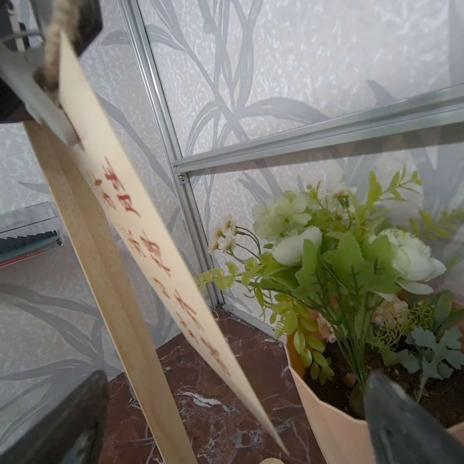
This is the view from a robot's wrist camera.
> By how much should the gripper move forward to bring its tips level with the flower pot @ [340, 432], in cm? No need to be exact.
That'd be 7 cm.
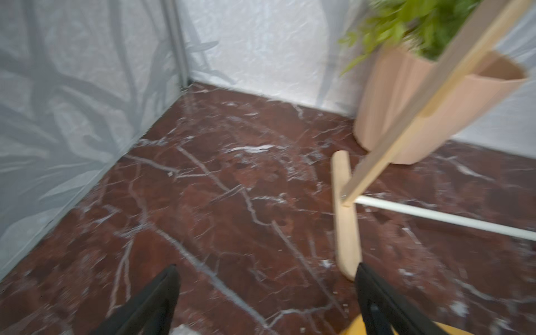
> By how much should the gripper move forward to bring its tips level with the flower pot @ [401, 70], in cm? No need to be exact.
That'd be 25 cm.
